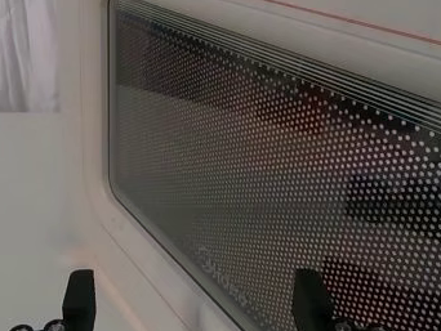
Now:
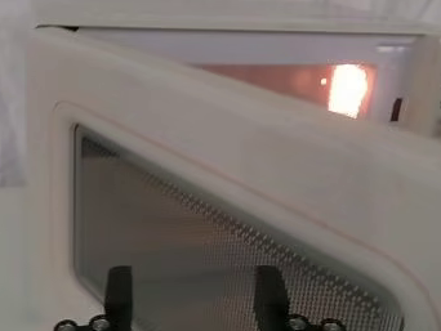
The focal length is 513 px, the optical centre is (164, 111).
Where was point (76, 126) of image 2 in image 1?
out of view
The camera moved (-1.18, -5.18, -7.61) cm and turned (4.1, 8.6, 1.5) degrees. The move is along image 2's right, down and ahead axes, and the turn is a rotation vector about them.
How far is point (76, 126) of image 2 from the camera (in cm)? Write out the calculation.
Match in image 1: out of view, so can't triangulate
Depth by eye ≈ 34.0 cm
